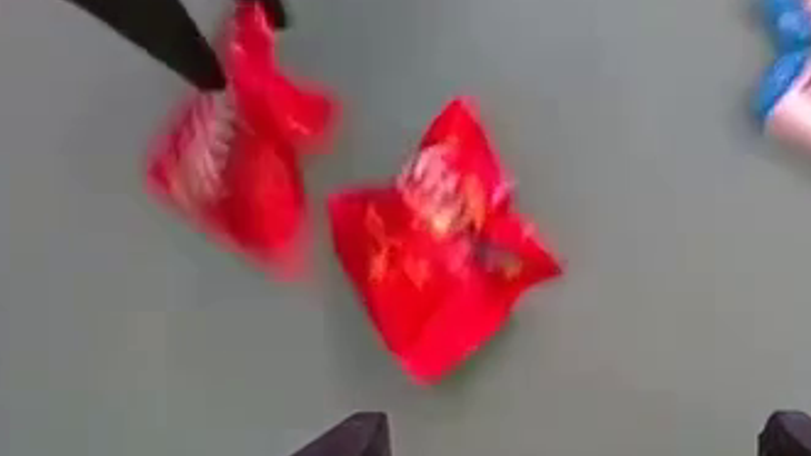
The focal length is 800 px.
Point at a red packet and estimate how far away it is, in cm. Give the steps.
Pixel: (447, 256)
Edge pixels: (366, 303), (510, 189)
Size in the image = √((510 − 366)² + (303 − 189)²) = 184 px
Actual size ≈ 5.8 cm
Depth = focal length × actual size ÷ size in the image = 800 × 5.8 ÷ 184 = 25.2 cm
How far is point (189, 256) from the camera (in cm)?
27.6
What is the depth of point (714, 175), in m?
0.267
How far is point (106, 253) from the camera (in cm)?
27.9
